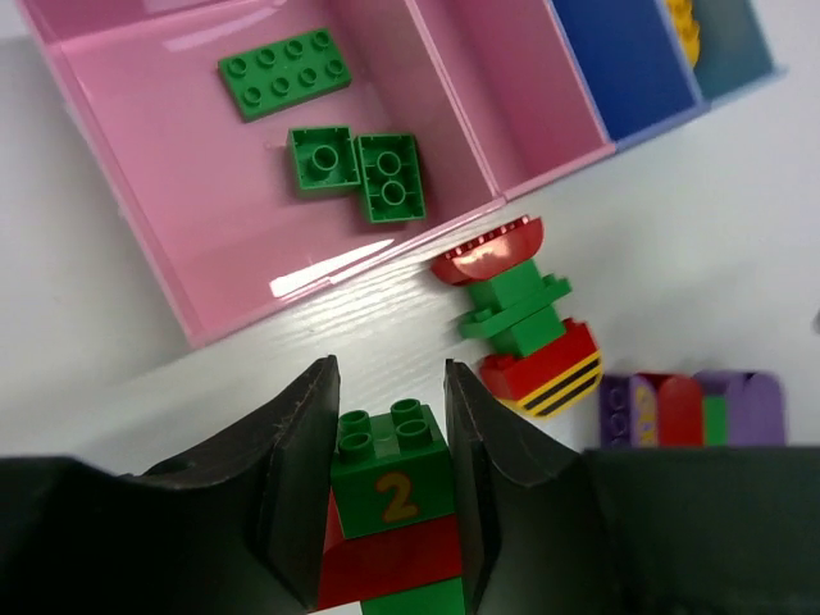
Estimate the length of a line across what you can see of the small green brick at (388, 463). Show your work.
Physical size ~ 3.4 cm
Endpoints: (377, 415), (403, 526)
Size in pixels = sqrt((403 - 377)**2 + (526 - 415)**2) = 114 px
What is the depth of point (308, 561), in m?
0.10
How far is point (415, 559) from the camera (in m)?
0.14
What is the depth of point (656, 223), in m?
0.36
